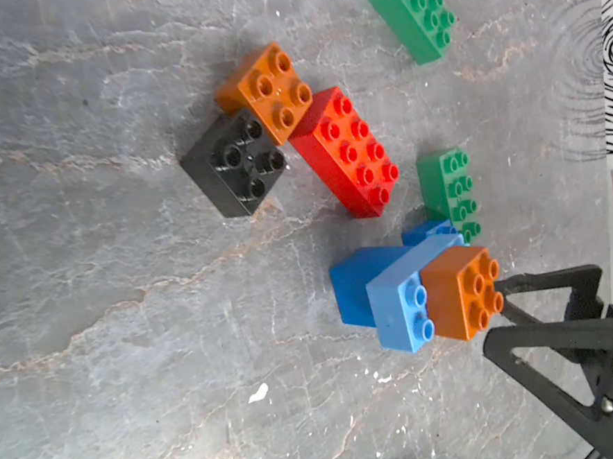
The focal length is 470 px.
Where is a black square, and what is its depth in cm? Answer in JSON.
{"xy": [233, 161], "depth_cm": 19.0}
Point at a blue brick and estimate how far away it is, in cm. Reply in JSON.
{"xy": [395, 290], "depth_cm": 20.7}
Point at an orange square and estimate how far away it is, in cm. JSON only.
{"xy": [266, 85], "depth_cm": 20.2}
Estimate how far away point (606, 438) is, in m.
0.229
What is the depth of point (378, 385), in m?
0.285
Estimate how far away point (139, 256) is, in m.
0.181
